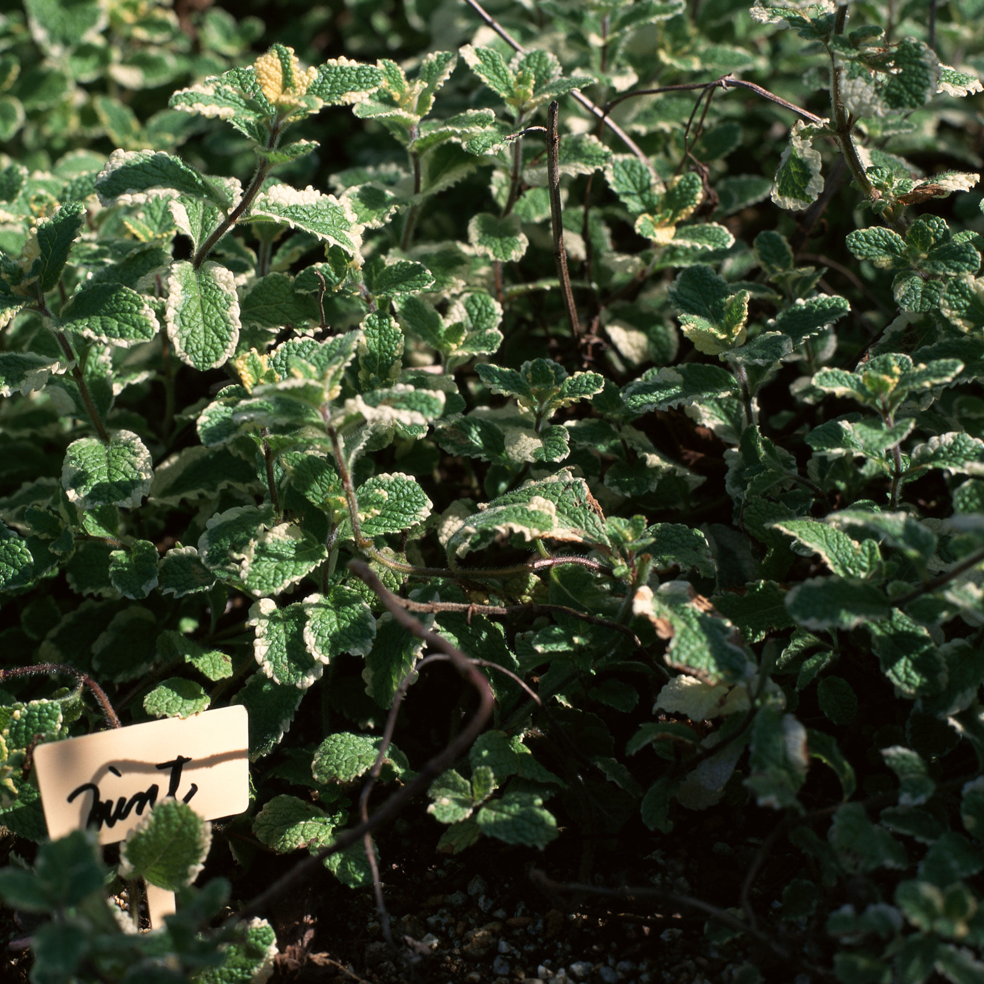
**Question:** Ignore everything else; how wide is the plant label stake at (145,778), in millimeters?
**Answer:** 59 mm.

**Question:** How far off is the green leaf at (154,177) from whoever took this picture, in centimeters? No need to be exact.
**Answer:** 46 cm.

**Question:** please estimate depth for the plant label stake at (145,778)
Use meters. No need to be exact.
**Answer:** 0.43 m.

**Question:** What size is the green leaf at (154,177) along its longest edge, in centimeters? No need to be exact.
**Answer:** 4 cm.

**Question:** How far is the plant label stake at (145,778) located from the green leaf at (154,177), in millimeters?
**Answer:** 179 mm.

